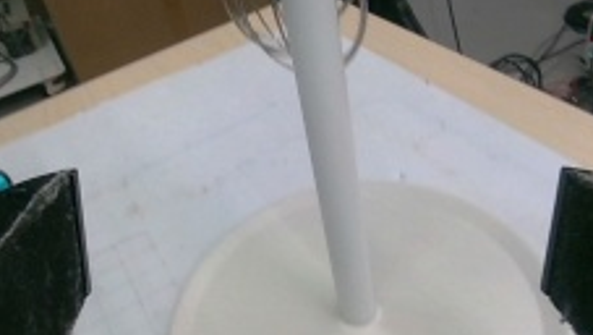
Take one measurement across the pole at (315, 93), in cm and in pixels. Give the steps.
True size ≈ 1.9 cm
Opposite edges: (297, 97), (346, 88)
Size in pixels = √((346 - 297)² + (97 - 88)²) = 50 px
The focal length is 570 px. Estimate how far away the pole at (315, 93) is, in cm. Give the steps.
Distance = focal length · true size / size in pixels = 570 · 1.9 / 50 = 21.7 cm
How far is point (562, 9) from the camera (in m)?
1.842
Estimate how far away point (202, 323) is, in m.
0.318
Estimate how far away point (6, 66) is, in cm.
207.3
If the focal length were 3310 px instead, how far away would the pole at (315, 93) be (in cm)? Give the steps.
Distance = focal length · true size / size in pixels = 3310 · 1.9 / 50 = 125.8 cm
